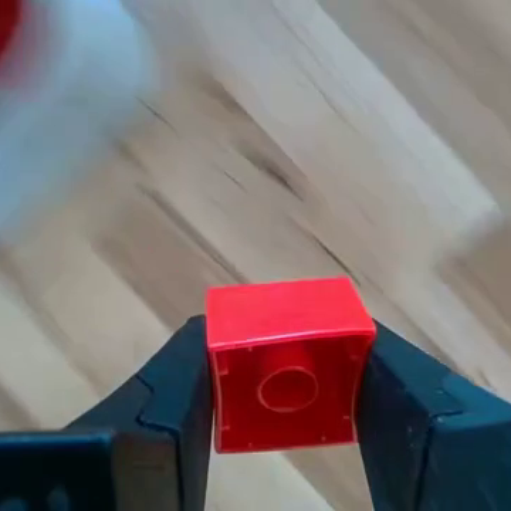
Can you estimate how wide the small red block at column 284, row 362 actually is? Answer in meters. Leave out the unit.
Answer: 0.029
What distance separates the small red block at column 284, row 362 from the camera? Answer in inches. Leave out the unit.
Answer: 3.3
